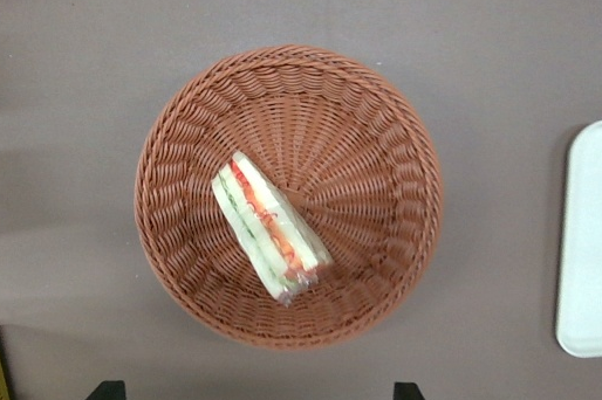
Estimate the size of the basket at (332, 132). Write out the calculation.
Real size ≈ 29.2 cm
Edge pixels: (181, 305), (396, 90)
Size in pixels = √((396 - 181)² + (305 - 90)²) = 304 px
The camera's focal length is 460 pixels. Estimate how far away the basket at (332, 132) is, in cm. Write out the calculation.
Distance from the camera = focal length × real size / size in pixels = 460 × 29.2 / 304 = 44.2 cm
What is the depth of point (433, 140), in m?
0.469
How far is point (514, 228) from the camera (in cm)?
49.2
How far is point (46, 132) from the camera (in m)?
0.467
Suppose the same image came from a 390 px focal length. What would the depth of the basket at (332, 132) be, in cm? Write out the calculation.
Distance from the camera = focal length × real size / size in pixels = 390 × 29.2 / 304 = 37.5 cm
